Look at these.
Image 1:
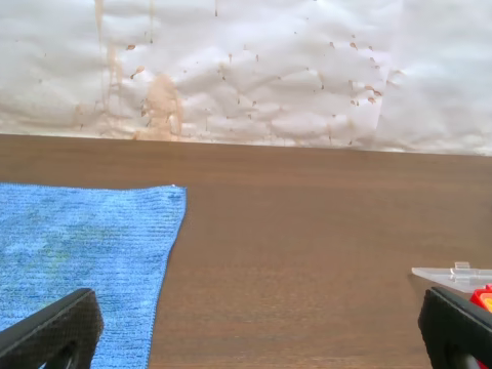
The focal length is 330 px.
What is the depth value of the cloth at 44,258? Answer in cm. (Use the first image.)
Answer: 33.6 cm.
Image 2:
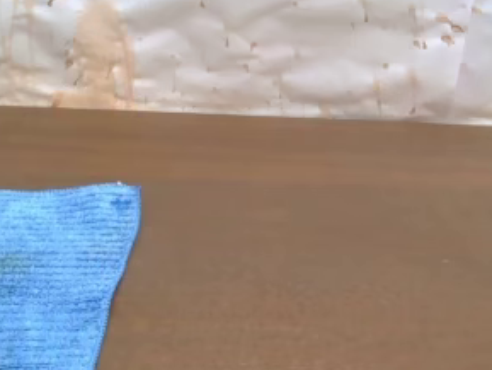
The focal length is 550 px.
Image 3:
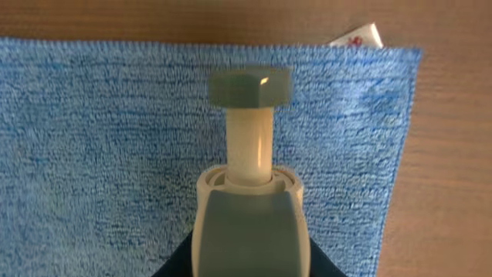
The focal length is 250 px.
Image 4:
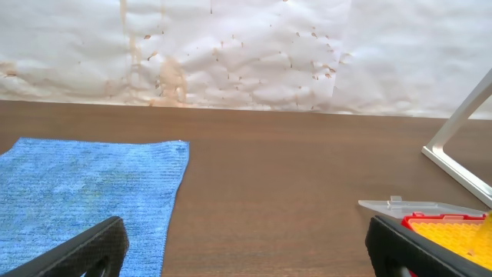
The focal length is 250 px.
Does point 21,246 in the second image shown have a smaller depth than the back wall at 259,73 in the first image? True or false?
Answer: True.
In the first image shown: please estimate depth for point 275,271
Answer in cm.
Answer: 34.4 cm.
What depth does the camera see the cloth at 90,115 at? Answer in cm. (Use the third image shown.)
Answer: 11.6 cm.
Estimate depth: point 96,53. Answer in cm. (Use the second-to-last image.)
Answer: 11.2 cm.
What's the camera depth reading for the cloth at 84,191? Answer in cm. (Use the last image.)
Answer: 33.8 cm.
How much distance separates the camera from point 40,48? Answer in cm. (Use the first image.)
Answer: 53.8 cm.
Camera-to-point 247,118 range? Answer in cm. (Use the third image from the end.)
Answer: 61.4 cm.
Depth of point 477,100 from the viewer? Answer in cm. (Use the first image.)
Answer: 59.9 cm.
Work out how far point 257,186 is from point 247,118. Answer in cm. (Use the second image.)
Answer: 14.6 cm.
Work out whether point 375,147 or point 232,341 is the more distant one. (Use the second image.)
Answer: Point 375,147.
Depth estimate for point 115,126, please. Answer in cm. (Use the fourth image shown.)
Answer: 50.9 cm.
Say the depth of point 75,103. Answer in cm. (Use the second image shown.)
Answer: 61.1 cm.
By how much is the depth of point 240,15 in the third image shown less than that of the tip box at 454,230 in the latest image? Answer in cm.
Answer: 15.6 cm.
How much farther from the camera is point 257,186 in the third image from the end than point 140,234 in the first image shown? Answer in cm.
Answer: 11.2 cm.
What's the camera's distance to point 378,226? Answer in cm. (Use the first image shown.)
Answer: 42.0 cm.
